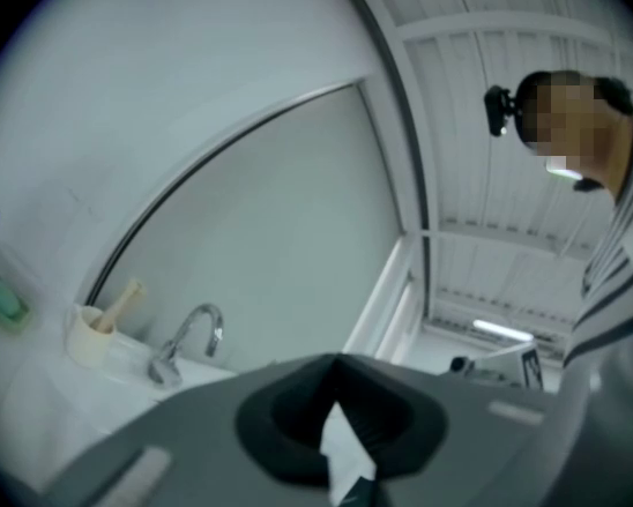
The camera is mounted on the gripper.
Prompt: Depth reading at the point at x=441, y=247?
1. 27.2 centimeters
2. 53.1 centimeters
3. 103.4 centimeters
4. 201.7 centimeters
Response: 4. 201.7 centimeters

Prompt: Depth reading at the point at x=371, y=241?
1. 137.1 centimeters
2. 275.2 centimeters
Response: 1. 137.1 centimeters

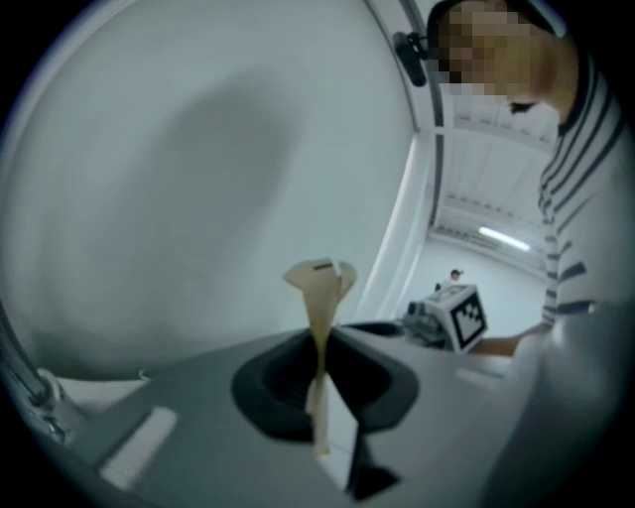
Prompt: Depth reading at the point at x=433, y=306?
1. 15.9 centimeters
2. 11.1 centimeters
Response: 1. 15.9 centimeters

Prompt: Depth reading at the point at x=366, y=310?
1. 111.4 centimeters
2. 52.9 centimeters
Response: 1. 111.4 centimeters

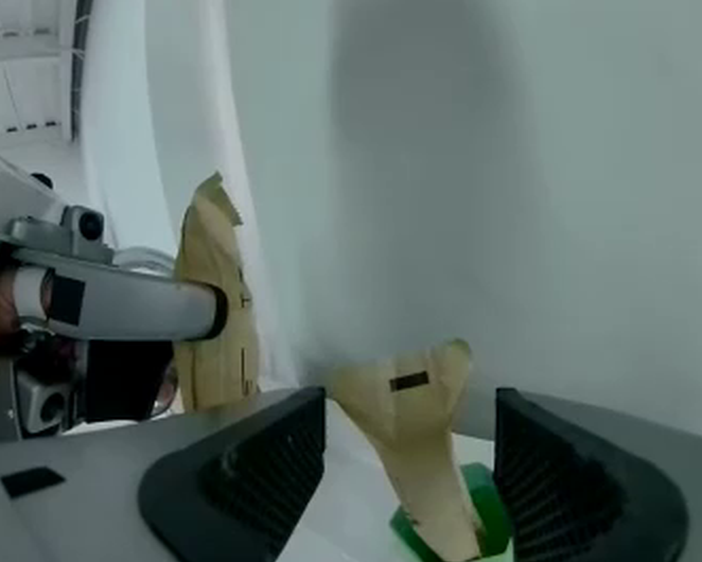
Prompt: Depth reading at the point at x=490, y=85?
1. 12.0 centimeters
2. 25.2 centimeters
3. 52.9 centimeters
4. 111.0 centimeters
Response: 2. 25.2 centimeters

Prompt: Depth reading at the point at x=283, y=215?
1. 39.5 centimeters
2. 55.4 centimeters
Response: 2. 55.4 centimeters

